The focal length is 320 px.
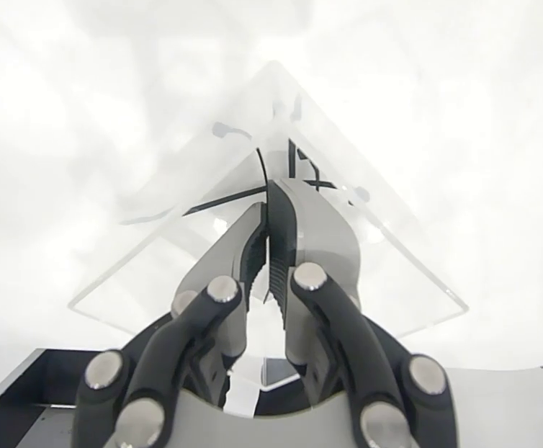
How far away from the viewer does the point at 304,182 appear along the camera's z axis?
117mm

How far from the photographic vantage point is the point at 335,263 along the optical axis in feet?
0.32

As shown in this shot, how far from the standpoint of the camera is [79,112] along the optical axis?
0.10 metres

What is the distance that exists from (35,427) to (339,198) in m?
0.70

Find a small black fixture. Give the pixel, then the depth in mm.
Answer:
(292, 160), 113 mm

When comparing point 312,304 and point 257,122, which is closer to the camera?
point 312,304

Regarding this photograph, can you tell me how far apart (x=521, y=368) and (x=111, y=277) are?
10.79 inches

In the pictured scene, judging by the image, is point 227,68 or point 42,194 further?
point 42,194

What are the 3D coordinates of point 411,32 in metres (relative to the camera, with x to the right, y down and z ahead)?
(0.040, -0.055, 0.087)

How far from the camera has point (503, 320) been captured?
19.3cm

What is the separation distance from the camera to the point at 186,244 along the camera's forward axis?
144mm

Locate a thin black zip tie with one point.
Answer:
[222, 201]

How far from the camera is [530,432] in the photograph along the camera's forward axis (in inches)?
89.08

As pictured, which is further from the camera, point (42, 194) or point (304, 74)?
point (42, 194)

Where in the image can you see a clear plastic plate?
[395,269]

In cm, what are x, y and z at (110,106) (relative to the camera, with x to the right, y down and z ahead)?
(-5.3, -3.9, 10.0)

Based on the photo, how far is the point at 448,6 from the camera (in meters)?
0.08

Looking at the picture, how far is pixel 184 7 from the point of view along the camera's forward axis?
81mm

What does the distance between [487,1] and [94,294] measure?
198mm

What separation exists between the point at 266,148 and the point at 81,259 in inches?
4.14
